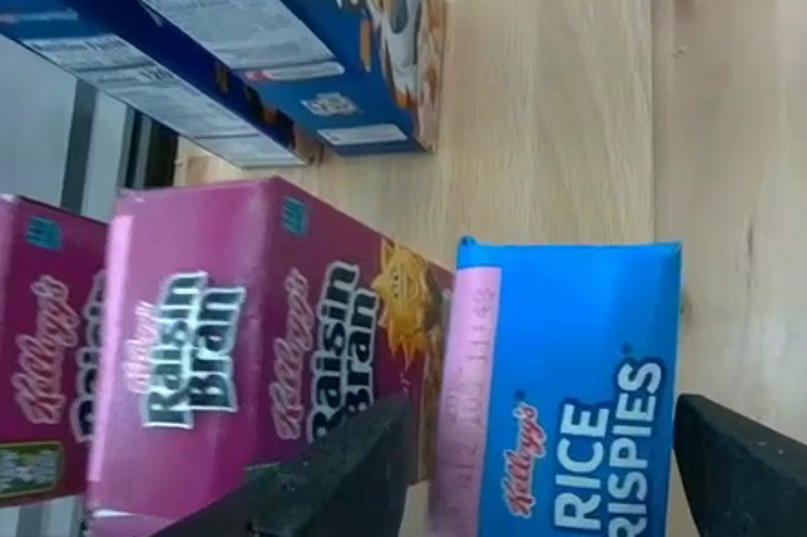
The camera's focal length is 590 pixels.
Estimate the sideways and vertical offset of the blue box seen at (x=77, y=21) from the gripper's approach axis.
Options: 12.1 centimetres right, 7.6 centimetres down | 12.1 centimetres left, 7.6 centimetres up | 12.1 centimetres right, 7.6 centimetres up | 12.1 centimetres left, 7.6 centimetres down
12.1 centimetres left, 7.6 centimetres up
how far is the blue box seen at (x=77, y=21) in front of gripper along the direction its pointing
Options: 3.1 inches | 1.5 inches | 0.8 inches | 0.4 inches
3.1 inches
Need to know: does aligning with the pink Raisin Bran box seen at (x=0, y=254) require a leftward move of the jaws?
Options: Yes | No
Yes
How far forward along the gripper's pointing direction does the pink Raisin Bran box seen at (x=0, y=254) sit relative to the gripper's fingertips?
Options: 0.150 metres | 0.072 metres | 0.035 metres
0.035 metres
